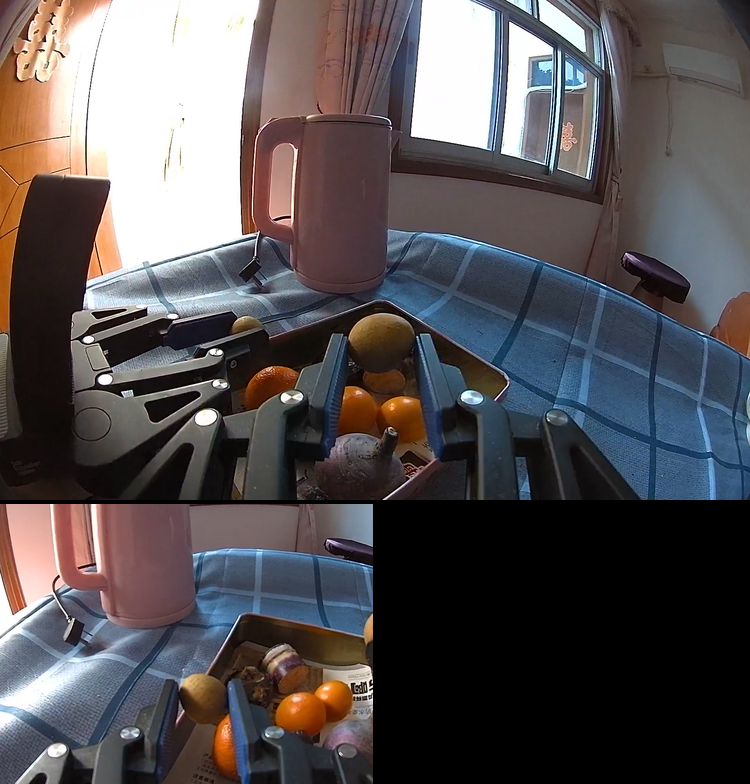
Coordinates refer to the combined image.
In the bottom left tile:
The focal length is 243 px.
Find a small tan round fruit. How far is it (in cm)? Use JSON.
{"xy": [202, 704], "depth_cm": 11.2}
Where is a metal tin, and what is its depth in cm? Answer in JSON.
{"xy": [293, 626], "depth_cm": 23.5}
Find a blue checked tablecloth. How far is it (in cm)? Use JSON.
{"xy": [31, 696], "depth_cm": 17.5}
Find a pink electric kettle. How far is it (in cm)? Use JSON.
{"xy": [134, 536], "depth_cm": 26.1}
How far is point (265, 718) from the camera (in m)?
0.091
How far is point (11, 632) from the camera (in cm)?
24.2
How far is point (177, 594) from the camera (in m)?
0.317
